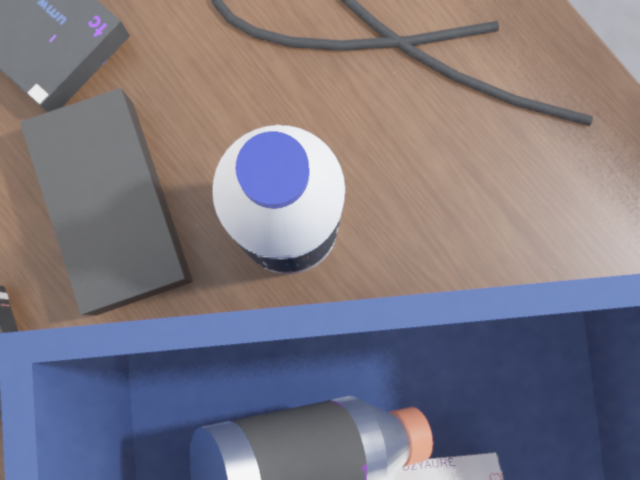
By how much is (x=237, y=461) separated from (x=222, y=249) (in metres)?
0.159

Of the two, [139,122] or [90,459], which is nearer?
[90,459]

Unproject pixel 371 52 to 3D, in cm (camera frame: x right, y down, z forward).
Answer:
(3.2, -11.7, 52.0)

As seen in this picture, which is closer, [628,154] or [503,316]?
[503,316]

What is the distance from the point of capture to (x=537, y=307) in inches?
13.09

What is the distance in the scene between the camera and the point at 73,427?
37.6 cm

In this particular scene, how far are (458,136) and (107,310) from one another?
0.238 m

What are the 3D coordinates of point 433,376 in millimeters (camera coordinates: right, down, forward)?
(68, 81, 494)

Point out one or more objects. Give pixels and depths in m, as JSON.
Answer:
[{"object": "bottle", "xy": [281, 197], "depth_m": 0.332}]

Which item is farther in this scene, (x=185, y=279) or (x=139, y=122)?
(x=139, y=122)

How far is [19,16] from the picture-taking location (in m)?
0.494

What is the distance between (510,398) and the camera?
493 millimetres

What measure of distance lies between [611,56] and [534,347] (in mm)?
189

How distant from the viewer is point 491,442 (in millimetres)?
490

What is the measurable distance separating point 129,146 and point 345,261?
0.145 m

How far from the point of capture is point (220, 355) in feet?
1.626

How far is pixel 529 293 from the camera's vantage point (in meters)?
0.333

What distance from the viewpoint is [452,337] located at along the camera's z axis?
1.631 ft
